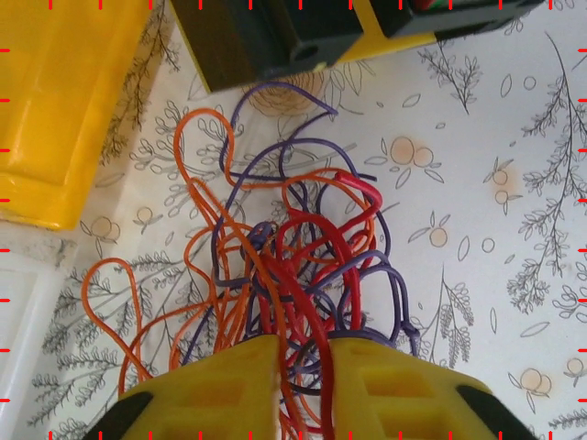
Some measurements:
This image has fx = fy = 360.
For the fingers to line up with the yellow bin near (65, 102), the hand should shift 8.7 cm to the left.
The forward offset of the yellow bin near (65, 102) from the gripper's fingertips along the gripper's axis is 6.6 cm.
